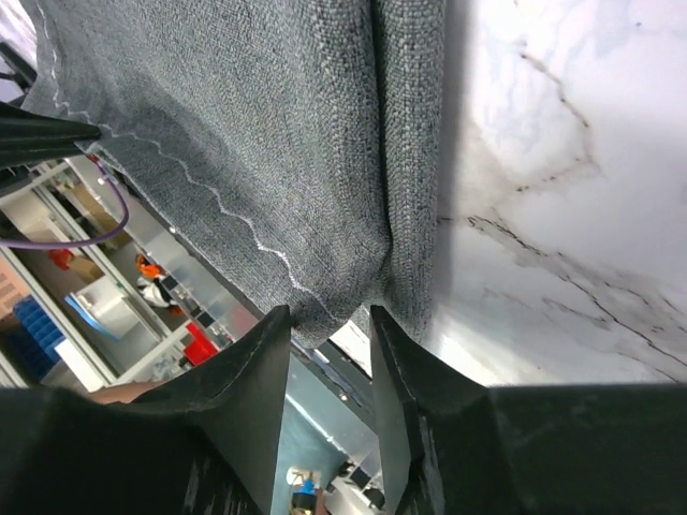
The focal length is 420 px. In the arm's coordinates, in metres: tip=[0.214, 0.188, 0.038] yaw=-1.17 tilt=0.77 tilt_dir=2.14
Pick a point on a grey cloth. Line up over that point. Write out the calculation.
Grey cloth: pixel (273, 123)
Spot straight below the gripper: (332, 312)
Gap right in the picture ≈ -0.042 m
Gap up in the picture ≈ 0.048 m
Picture right, in the arm's axes = (cos(yaw), sin(yaw)) = (cos(-1.17), sin(-1.17)) = (0.390, -0.921)
Picture up, in the arm's axes = (-sin(yaw), cos(yaw)) = (0.921, 0.390)
Move = gap right × picture right + gap up × picture up = -0.042 × (0.390, -0.921) + 0.048 × (0.921, 0.390) = (0.028, 0.057) m
Target = tip + move = (0.214, 0.188) + (0.028, 0.057) = (0.242, 0.245) m
Distance to move = √(0.028² + 0.057²) = 0.064 m
Lined up before the move (within 0.02 m)? 0.064 ≥ 0.02, so no
